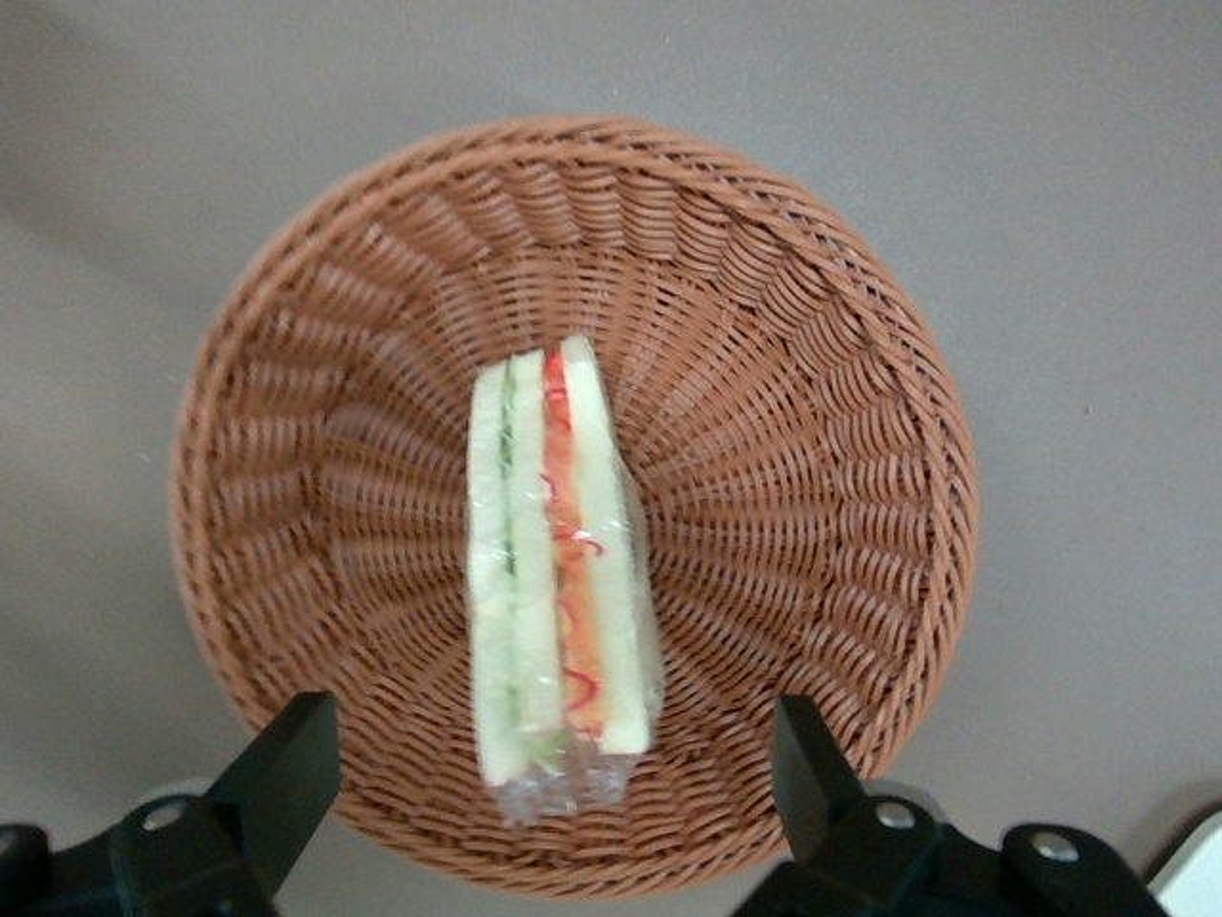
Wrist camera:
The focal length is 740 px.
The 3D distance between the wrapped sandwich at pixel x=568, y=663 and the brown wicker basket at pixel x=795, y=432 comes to 140 mm.
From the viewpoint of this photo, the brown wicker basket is 296 mm away.
